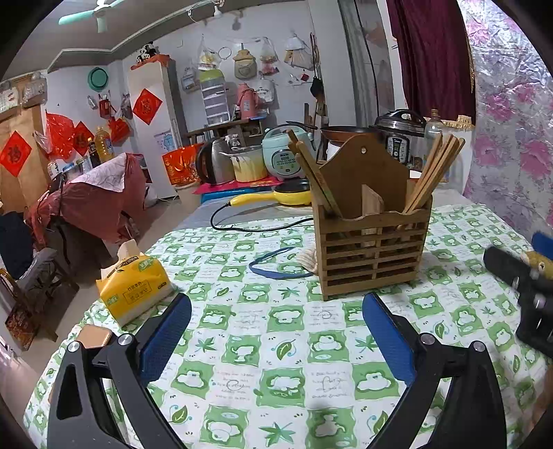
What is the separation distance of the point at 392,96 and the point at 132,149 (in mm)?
3246

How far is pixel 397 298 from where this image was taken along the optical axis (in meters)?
0.24

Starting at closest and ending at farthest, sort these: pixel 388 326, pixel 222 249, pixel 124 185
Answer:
1. pixel 388 326
2. pixel 222 249
3. pixel 124 185

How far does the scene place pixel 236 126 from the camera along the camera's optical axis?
1.79 m

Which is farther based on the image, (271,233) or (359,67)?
(359,67)

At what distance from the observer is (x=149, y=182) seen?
7.588ft

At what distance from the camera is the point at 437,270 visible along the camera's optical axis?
0.864 feet

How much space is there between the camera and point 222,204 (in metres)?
0.76

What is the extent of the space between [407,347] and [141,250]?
1805mm

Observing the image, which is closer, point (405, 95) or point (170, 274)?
point (170, 274)

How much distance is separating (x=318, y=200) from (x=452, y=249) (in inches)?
11.86

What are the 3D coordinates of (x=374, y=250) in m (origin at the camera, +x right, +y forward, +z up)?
(0.114, 0.233, -0.019)

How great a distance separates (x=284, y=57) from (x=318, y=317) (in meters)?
2.45

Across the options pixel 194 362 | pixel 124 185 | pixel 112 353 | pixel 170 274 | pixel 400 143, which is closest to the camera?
pixel 112 353

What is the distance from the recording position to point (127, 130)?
2.00m

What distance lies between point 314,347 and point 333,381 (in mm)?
47

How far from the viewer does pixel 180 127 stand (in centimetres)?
200.8

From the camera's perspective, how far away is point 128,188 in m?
1.42

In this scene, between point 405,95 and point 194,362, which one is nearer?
point 194,362

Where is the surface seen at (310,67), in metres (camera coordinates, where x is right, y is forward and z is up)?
(0.343, 1.712, 1.771)

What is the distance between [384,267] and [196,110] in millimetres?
2564

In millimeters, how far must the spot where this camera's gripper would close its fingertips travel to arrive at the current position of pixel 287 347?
119

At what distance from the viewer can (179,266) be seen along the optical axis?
39.0 cm

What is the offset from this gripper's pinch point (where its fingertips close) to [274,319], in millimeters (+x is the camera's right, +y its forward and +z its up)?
(-4, 118, -69)

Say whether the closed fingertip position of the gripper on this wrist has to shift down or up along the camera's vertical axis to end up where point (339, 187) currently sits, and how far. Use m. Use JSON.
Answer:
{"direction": "up", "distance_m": 0.095}

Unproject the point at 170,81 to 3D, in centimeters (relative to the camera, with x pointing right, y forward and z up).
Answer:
(-119.9, 169.1, 172.0)

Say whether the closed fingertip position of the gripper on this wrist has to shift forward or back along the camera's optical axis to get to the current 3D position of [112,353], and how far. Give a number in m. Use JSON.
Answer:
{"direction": "back", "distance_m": 0.078}
